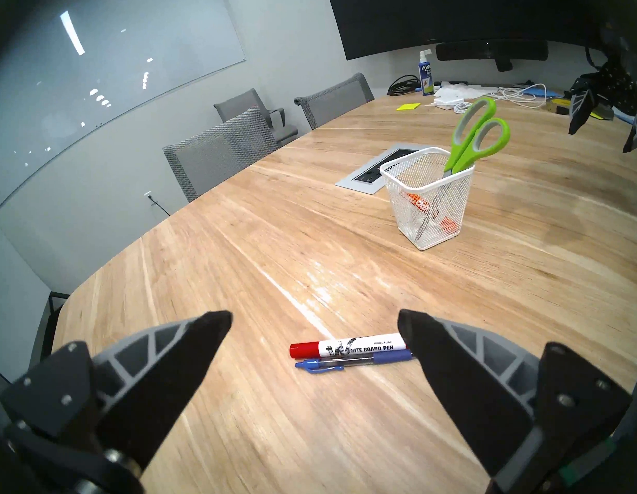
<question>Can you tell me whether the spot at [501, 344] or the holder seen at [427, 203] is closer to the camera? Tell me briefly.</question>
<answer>It's the spot at [501, 344].</answer>
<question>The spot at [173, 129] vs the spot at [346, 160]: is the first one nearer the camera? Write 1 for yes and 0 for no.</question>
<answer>0</answer>
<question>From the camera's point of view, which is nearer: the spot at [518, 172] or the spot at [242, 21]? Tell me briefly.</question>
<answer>The spot at [518, 172] is the nearer one.</answer>
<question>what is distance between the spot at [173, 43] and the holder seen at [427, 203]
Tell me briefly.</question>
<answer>Looks like 2.689m.</answer>
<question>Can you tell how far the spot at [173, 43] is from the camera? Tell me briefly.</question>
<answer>It's roughly 1.829m from the lens.</answer>
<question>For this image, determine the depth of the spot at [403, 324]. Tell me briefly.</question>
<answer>Approximately 0.107m.</answer>
